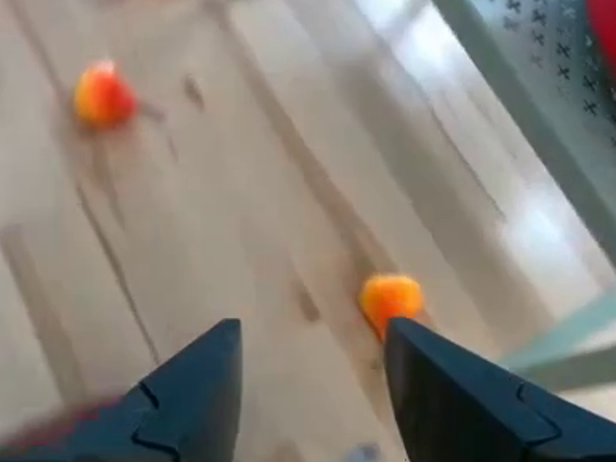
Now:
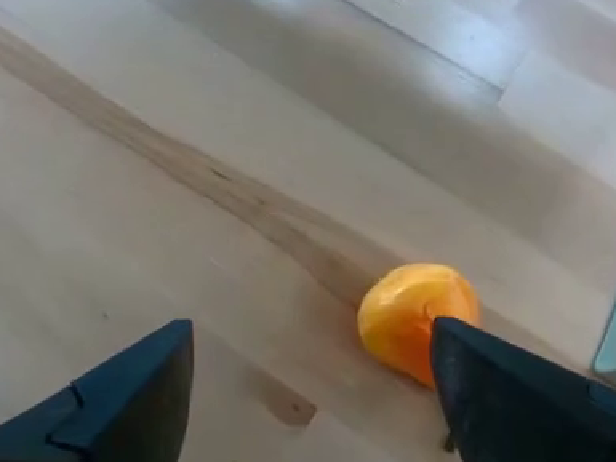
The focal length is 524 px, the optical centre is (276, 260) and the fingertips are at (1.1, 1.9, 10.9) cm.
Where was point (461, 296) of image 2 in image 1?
[415, 298]
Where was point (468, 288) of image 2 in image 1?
[420, 295]
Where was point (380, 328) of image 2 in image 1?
[370, 297]
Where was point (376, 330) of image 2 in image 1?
[368, 293]
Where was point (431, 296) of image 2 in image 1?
[401, 290]
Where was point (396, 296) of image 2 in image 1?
[384, 282]
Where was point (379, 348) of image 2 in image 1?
[365, 306]
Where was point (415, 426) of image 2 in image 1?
[364, 352]
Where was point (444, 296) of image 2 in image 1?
[407, 294]
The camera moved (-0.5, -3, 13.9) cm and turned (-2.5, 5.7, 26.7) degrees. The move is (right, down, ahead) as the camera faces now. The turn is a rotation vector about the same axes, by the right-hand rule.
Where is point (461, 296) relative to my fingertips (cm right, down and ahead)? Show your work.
Match in image 1: (415, 298)
Lens distortion: small
With the camera's turn undone = (415, 298) rotated by (2.5, -5.7, -26.7) degrees = (359, 222)
Parallax in x = 359 - 461 = -102 px
Pixels from centre = 359 - 276 = 83 px
Depth = (focal length * move right - pixels from centre * move ahead) / parallax = (524 * (-0.5) - 83 * 13.9) / (-102) = (-262 - 1153.7) / (-102) = -1415.7 / (-102) = 13.9 cm
Right of the camera = (x - centre x) * depth / focal length = (461 - 276) * 13.9 / 524 = 4.9 cm
Down from the camera = (y - centre y) * depth / focal length = (296 - 260) * 13.9 / 524 = 1.0 cm
Offset = (right, down, depth) - fingertips = (4.9, 1.0, 13.9) - (1.1, 1.9, 10.9) = (3.8, -0.9, 3.0) cm
If I closed now, would that point be between the fingertips? no
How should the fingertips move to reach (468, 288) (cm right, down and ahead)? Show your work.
Match in image 1: (420, 295)
Lens distortion: small
With the camera's turn undone = (420, 295) rotated by (2.5, -5.7, -26.7) degrees = (362, 217)
Parallax in x = 362 - 468 = -106 px
Pixels from centre = 362 - 276 = 86 px
Depth = (focal length * move right - pixels from centre * move ahead) / parallax = (524 * (-0.5) - 86 * 13.9) / (-106) = (-262 - 1195.4) / (-106) = -1457.4 / (-106) = 13.7 cm
Right of the camera = (x - centre x) * depth / focal length = (468 - 276) * 13.7 / 524 = 5.0 cm
Down from the camera = (y - centre y) * depth / focal length = (288 - 260) * 13.7 / 524 = 0.7 cm
Offset = (right, down, depth) - fingertips = (5.0, 0.7, 13.7) - (1.1, 1.9, 10.9) = (3.9, -1.2, 2.8) cm
If I closed now, would that point be between the fingertips? no
